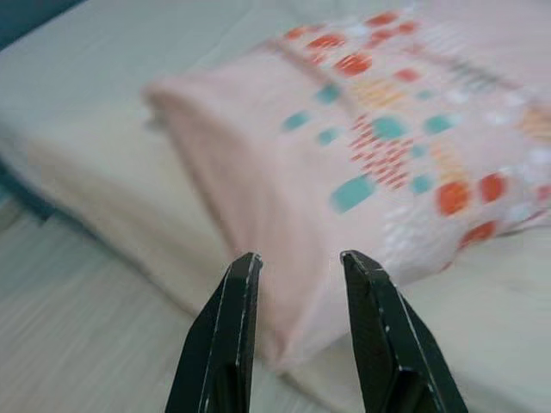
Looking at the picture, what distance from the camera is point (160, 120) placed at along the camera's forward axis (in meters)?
0.559

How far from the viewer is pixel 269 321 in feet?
1.141

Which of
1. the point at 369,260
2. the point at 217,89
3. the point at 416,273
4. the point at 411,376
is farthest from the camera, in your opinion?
the point at 217,89

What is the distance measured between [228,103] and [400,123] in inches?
7.34

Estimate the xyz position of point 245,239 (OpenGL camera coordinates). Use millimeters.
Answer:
(-34, -30, -368)

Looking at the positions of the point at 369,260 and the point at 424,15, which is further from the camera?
the point at 424,15

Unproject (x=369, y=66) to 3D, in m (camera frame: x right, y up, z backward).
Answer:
(0.100, 0.157, -0.385)

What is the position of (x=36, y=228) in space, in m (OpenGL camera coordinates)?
(-0.692, -0.050, -1.015)

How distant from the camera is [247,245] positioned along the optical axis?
36.6 cm

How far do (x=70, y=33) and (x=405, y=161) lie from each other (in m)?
0.834

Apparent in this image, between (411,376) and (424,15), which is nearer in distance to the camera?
(411,376)

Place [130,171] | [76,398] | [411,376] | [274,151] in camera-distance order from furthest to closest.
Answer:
[76,398]
[130,171]
[274,151]
[411,376]

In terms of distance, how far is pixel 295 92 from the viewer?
381 millimetres

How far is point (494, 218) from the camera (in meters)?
0.329

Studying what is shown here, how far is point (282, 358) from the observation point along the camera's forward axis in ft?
1.056

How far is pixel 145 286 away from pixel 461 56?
2.760 ft

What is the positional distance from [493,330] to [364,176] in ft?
0.735

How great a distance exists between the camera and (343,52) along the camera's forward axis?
407 mm

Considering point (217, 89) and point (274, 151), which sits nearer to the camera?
point (274, 151)

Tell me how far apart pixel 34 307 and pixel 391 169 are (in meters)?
0.954

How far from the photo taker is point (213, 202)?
1.400 feet

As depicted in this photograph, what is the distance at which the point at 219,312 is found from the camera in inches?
3.18

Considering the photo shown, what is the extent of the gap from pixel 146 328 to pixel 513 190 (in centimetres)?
81.5
